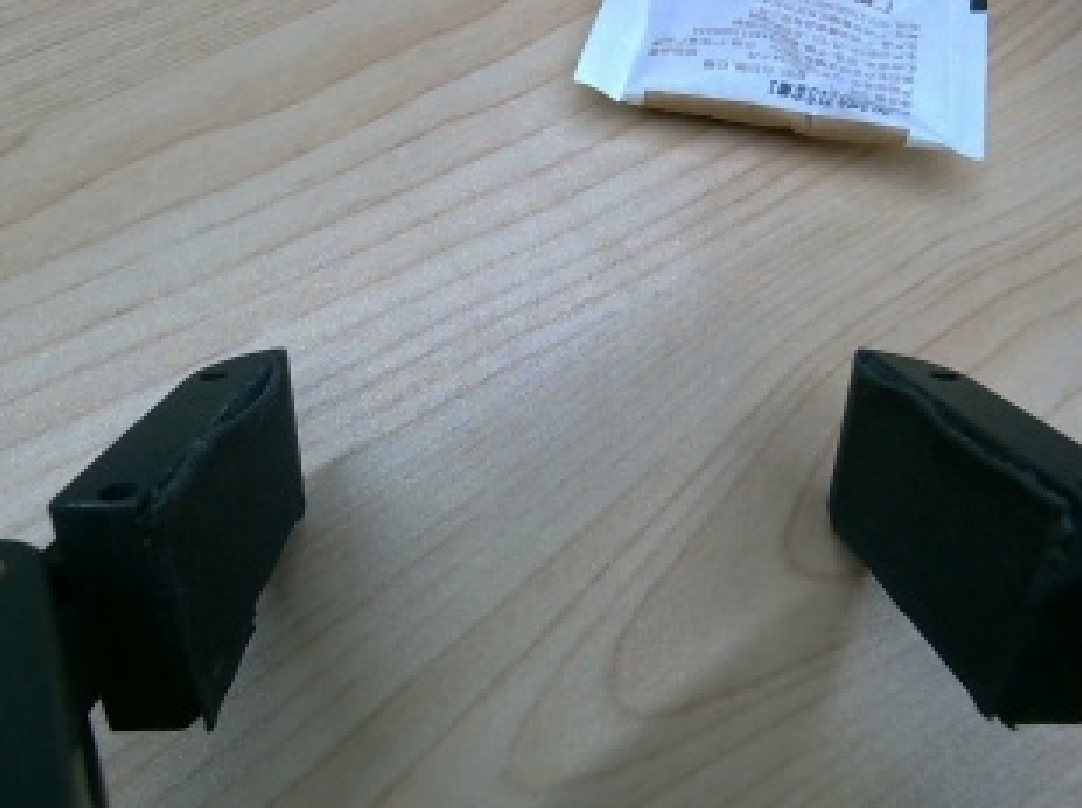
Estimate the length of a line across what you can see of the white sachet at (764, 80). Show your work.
Real span ≈ 6.9 cm
Endpoints: (576, 80), (985, 80)
Span in pixels = 985 - 576 = 409 px
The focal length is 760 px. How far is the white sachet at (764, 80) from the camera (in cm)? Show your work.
Depth = focal length · real span / span in pixels = 760 · 6.9 / 409 = 12.8 cm
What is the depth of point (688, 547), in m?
0.101
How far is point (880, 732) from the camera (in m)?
0.091
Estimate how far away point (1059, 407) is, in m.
0.110
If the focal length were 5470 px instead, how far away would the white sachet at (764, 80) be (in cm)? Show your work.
Depth = focal length · real span / span in pixels = 5470 · 6.9 / 409 = 92.3 cm
